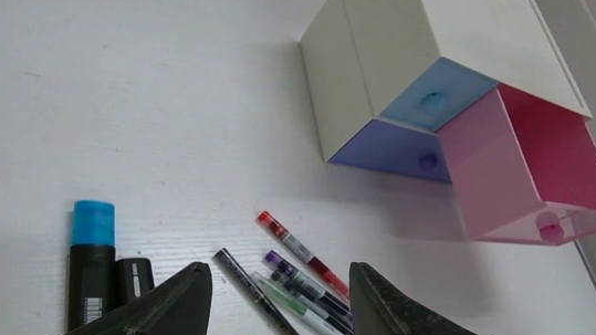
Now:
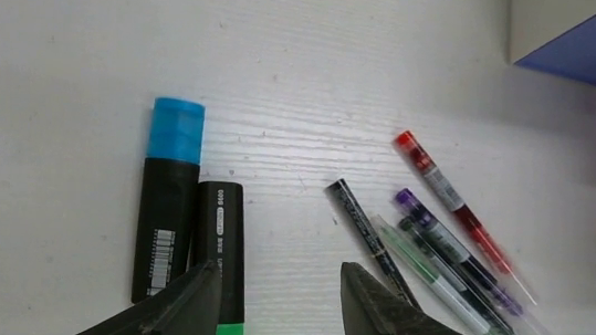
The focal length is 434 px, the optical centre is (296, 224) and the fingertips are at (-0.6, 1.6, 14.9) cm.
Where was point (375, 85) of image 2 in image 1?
[236, 183]
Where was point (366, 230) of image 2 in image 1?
[248, 282]
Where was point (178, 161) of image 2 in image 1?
[98, 245]
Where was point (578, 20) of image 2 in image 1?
[355, 131]
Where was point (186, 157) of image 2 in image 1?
[104, 241]
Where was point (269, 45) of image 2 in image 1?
[155, 162]
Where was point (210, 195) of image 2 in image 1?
[126, 268]
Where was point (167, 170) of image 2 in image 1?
[90, 252]
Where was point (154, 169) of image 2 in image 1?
[79, 253]
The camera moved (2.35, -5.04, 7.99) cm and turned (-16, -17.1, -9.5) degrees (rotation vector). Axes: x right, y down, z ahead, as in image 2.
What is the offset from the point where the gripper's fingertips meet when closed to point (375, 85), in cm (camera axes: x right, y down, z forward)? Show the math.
Same point in image 1: (236, 183)
Lens distortion: small
With the camera's turn undone = (236, 183) rotated by (16, 17.1, 9.5) degrees = (386, 54)
Disparity in y = 54 − 85 = -31 px
Pixels from centre = 54 − 224 = -170 px
Depth = (focal length × move down − pixels from centre × move ahead) ÷ disparity = (434 × (-5.04) − (-170) × 7.99) ÷ (-31) = (-2187.36 − (-1358.3)) ÷ (-31) = -829.06 ÷ (-31) = 26.7 cm
Right of the camera = (x − centre x) × depth ÷ focal length = (375 − 296) × 26.7 ÷ 434 = 4.9 cm
Down from the camera = (y − centre y) × depth ÷ focal length = (85 − 224) × 26.7 ÷ 434 = -8.6 cm
From the fingertips = (right, down, depth) − fingertips = (4.9, -8.6, 26.7) − (-0.6, 1.6, 14.9) = (5.5, -10.2, 11.8) cm
Is that point where the fingertips would close? no
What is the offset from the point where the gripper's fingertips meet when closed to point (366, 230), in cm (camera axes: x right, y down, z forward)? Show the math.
Same point in image 1: (248, 282)
Lens distortion: small
With the camera's turn undone = (248, 282) rotated by (16, 17.1, 9.5) degrees = (380, 162)
Disparity in y = 162 − 230 = -68 px
Pixels from centre = 162 − 224 = -62 px
Depth = (focal length × move down − pixels from centre × move ahead) ÷ disparity = (434 × (-5.04) − (-62) × 7.99) ÷ (-68) = (-2187.36 − (-495.38)) ÷ (-68) = -1691.98 ÷ (-68) = 24.9 cm
Right of the camera = (x − centre x) × depth ÷ focal length = (366 − 296) × 24.9 ÷ 434 = 4.0 cm
Down from the camera = (y − centre y) × depth ÷ focal length = (230 − 224) × 24.9 ÷ 434 = 0.3 cm
From the fingertips = (right, down, depth) − fingertips = (4.0, 0.3, 24.9) − (-0.6, 1.6, 14.9) = (4.6, -1.3, 10.0) cm
Is that point where the fingertips would close? no
